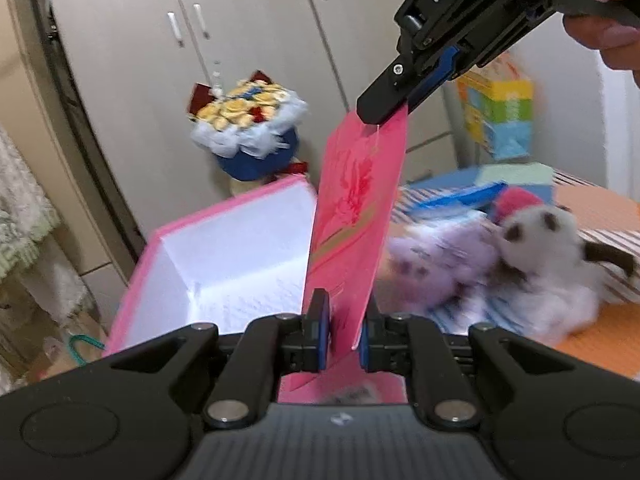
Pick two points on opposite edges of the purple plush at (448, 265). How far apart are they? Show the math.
Actual size ≈ 10.4 cm
Opposite edges: (392, 277), (498, 255)
Size in pixels = √((498 - 392)² + (277 - 255)²) = 108 px
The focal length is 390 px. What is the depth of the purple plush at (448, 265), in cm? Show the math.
Depth = focal length × actual size / size in pixels = 390 × 10.4 / 108 = 37.6 cm
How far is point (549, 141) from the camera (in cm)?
84.5
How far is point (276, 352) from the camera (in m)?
0.089
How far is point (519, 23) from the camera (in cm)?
17.5
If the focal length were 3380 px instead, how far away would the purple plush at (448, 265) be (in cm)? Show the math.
Depth = focal length × actual size / size in pixels = 3380 × 10.4 / 108 = 325.5 cm
